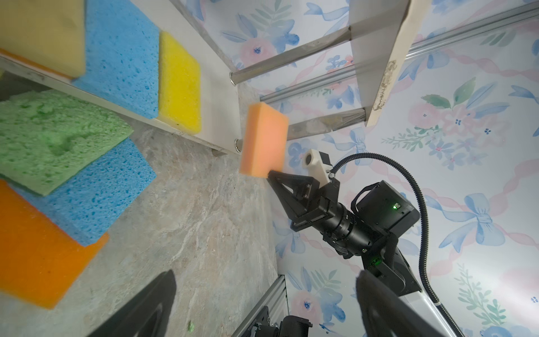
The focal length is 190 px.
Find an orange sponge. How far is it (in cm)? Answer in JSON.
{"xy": [266, 130], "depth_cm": 29.3}
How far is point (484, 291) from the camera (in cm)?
54.9
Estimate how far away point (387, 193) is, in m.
0.296
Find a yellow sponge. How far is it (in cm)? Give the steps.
Position in the image: (178, 66)
Opposite edges: (179, 129), (180, 45)
Apparent size = sqrt((180 - 179)^2 + (129 - 45)^2) = 84 px
True size: about 11.9 cm
Depth = focal length * true size / apparent size = 190 * 11.9 / 84 = 26.9 cm
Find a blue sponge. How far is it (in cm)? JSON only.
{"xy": [120, 77], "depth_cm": 19.5}
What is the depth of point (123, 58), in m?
0.201
